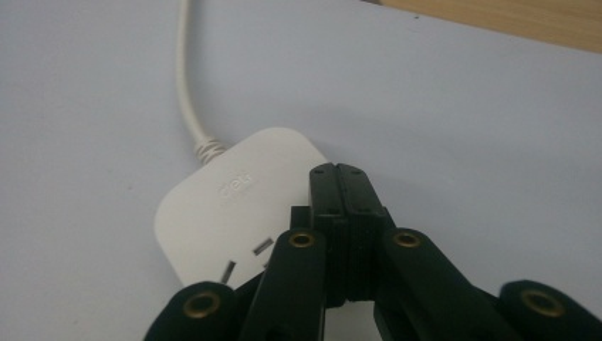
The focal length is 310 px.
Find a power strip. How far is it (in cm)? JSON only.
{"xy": [226, 206], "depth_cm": 11.5}
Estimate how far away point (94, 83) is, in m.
0.178
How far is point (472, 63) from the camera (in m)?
0.181
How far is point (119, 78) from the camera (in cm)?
17.9
